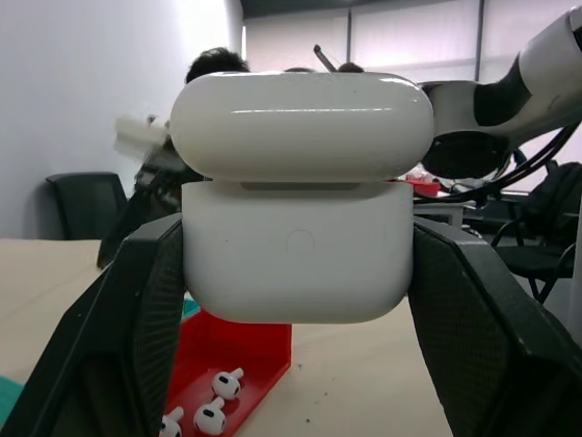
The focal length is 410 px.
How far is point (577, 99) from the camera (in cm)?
29.1
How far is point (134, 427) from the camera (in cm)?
6.7
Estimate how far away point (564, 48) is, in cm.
28.1
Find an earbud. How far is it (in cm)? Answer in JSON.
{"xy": [210, 418], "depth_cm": 24.3}
